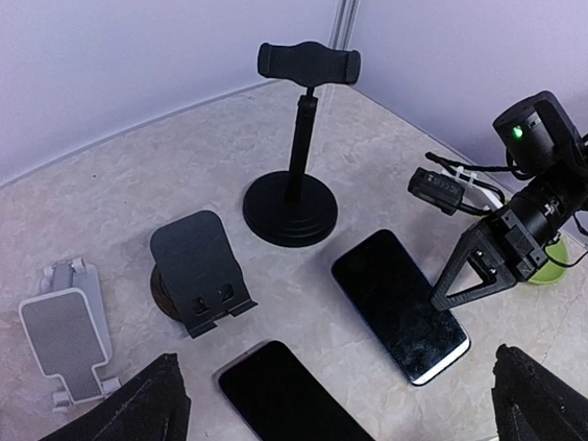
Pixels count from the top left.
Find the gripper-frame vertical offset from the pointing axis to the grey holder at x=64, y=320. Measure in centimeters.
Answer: down by 10 cm
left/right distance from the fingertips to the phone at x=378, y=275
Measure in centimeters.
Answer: right by 4 cm
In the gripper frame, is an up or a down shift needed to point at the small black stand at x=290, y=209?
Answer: down
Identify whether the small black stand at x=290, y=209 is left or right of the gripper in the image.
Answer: left
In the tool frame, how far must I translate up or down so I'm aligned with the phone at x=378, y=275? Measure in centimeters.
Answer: down by 13 cm
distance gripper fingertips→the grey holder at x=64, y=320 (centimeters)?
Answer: approx. 26 cm
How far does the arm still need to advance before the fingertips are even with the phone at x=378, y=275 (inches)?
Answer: approx. 8 in
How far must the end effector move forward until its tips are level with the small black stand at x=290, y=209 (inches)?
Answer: approx. 12 in
